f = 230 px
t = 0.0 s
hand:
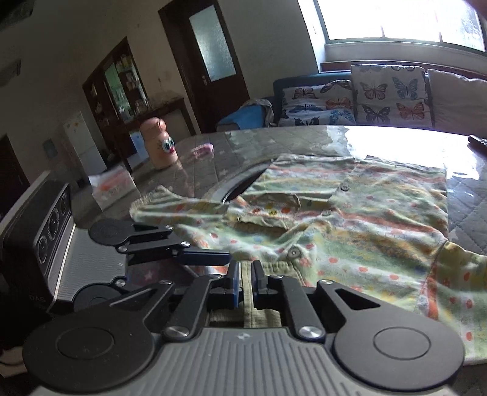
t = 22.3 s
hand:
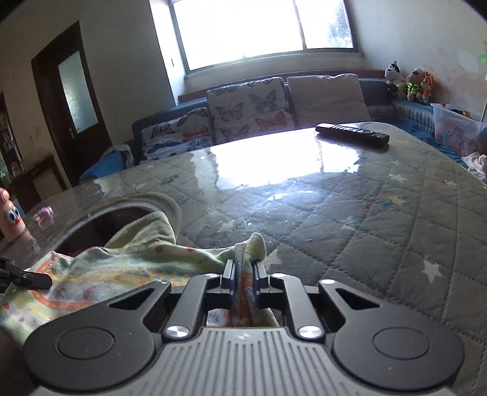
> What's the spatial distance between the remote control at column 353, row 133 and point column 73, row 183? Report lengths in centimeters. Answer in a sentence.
The estimated distance from point column 73, row 183 to the remote control at column 353, row 133 is 309.6cm.
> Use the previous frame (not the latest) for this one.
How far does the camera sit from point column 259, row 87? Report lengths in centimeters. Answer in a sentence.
Point column 259, row 87 is at a depth of 206.4cm.
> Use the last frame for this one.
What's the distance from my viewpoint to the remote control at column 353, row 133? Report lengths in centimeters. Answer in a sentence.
Seen from the camera, the remote control at column 353, row 133 lies at a depth of 39.8cm.
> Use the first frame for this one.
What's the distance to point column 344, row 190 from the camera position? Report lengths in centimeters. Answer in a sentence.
In camera coordinates, point column 344, row 190 has a depth of 32.3cm.
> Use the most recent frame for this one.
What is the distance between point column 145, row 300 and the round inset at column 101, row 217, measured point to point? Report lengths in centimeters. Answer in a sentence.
The real-world distance between point column 145, row 300 and the round inset at column 101, row 217 is approximately 35.5cm.
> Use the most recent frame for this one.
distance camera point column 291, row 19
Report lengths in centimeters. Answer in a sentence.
The z-distance from the camera to point column 291, row 19 is 190.5cm.
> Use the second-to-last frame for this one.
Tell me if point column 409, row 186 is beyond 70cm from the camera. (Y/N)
N.
